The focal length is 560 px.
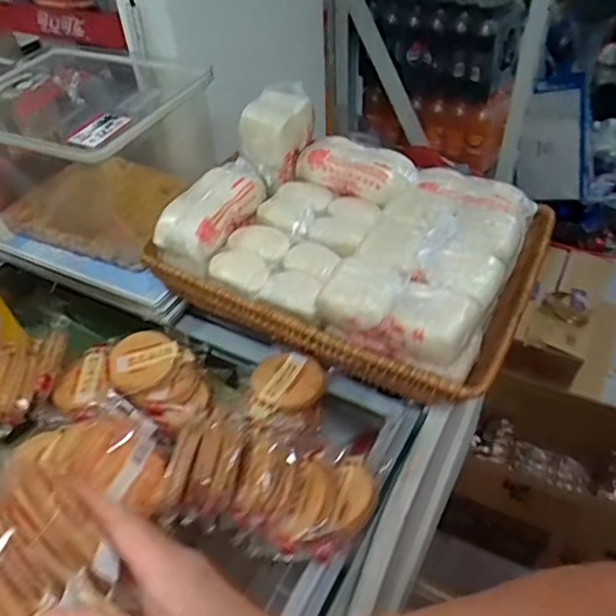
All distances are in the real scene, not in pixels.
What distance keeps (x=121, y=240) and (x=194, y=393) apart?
0.869 ft

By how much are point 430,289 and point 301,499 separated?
23.9 cm

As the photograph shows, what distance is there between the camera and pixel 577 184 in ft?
4.077

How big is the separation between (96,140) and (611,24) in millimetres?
836

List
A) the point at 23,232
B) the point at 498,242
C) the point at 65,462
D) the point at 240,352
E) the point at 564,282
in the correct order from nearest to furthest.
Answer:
the point at 65,462, the point at 498,242, the point at 240,352, the point at 23,232, the point at 564,282

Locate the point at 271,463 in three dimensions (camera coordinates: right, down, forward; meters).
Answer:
(-0.033, 0.141, 0.507)

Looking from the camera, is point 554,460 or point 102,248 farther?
point 554,460

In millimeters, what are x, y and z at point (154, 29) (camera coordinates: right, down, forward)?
(-213, -385, 775)

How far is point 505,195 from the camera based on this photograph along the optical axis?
650 millimetres

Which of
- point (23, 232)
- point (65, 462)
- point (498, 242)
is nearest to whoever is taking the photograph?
point (65, 462)

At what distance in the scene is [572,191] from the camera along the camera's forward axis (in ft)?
4.124

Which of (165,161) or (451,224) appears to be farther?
(165,161)

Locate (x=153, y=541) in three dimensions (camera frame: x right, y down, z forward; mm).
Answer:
(-75, 113, 271)

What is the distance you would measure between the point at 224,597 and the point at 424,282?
0.392 meters

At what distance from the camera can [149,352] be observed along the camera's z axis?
0.654 metres

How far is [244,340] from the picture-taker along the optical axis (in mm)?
737

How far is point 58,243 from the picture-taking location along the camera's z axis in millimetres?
824

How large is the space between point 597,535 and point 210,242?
0.910 metres

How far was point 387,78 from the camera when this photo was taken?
49.90 inches

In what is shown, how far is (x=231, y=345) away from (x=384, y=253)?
251mm

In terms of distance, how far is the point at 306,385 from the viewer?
23.83 inches

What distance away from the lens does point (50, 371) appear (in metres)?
0.612

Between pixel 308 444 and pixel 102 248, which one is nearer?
pixel 308 444
